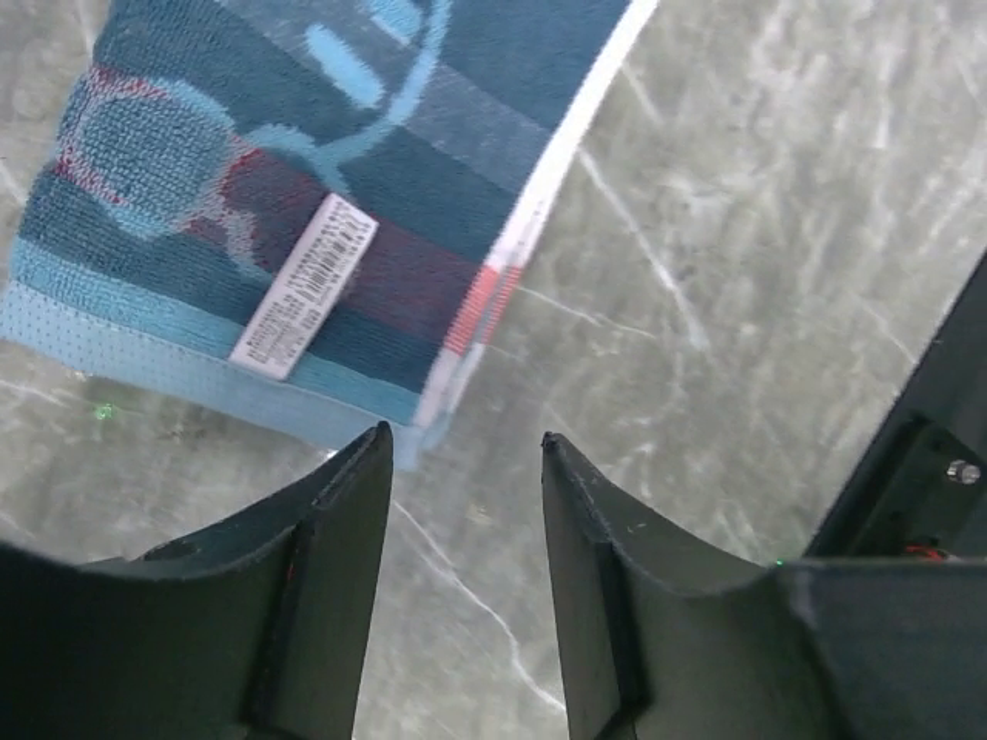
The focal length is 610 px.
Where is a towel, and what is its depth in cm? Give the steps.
Position in the image: (227, 122)
Edges: (71, 92), (536, 238)
Apparent size = √((536 − 71)² + (238 − 92)²) = 487 px
Real size ≈ 13.0 cm
Depth = focal length × real size ÷ apparent size = 610 × 13.0 ÷ 487 = 16.3 cm
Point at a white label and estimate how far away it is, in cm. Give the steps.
Position in the image: (306, 289)
Edges: (256, 370), (356, 208)
Apparent size = √((356 − 256)² + (370 − 208)²) = 190 px
Real size ≈ 5.4 cm
Depth = focal length × real size ÷ apparent size = 610 × 5.4 ÷ 190 = 17.3 cm
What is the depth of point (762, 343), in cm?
25.1
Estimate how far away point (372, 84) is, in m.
0.166
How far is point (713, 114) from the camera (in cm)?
21.7
